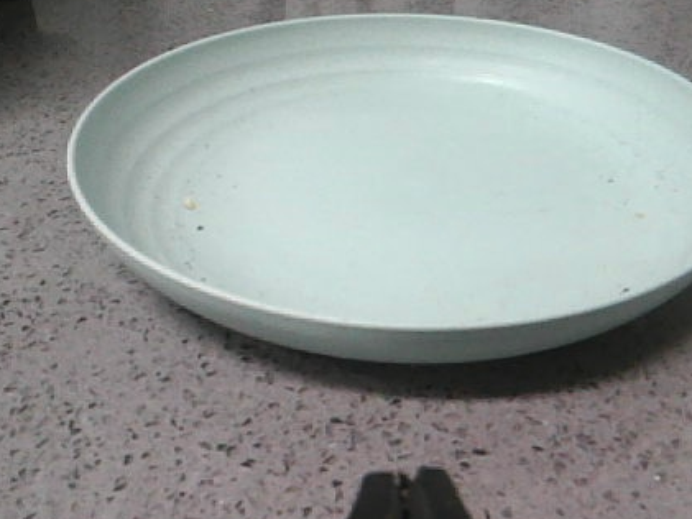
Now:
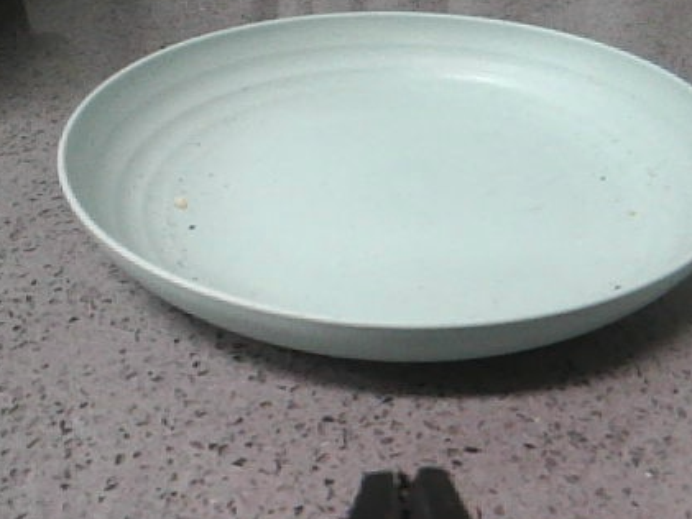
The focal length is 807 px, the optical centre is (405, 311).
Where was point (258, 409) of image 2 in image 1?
[267, 410]
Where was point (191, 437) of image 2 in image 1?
[199, 438]
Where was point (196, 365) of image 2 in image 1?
[204, 366]
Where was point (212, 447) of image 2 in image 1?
[221, 448]
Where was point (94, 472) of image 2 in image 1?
[103, 472]
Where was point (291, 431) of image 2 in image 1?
[299, 432]
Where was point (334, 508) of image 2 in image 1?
[342, 510]
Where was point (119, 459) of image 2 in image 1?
[127, 459]
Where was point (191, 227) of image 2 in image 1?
[199, 228]
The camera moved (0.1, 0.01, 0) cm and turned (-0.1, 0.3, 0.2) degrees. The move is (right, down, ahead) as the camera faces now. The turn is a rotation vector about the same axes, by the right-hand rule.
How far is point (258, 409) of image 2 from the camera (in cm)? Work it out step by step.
Match in image 1: (267, 410)
Lens distortion: small
Without the rotation = (267, 410) rotated by (0.1, -0.3, -0.2) degrees = (263, 409)
Disparity in x = 263 − 258 = 5 px, too small to triangulate
Depth ≈ 18.7 cm
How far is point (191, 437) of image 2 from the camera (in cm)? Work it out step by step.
Match in image 1: (199, 438)
Lens distortion: small
Without the rotation = (199, 438) rotated by (0.1, -0.3, -0.2) degrees = (195, 437)
Disparity in x = 195 − 191 = 4 px, too small to triangulate
Depth ≈ 18.0 cm
